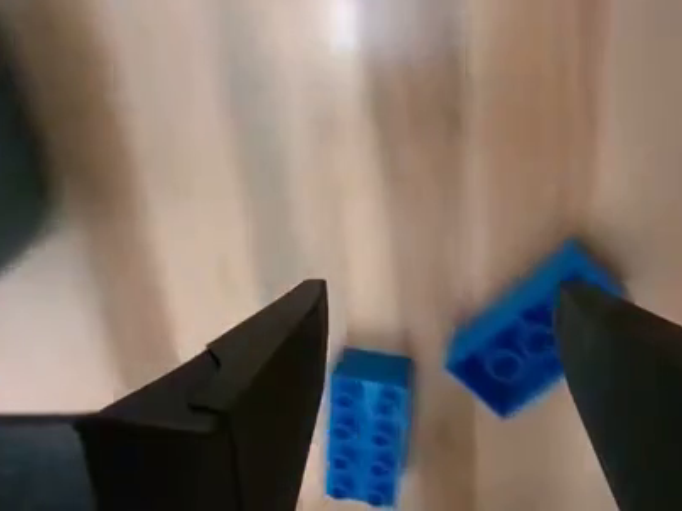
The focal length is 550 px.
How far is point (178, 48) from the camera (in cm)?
19.2
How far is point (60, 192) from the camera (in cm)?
22.2
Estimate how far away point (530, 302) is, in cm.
19.0
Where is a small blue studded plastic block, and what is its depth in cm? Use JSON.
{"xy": [371, 376], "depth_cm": 21.6}
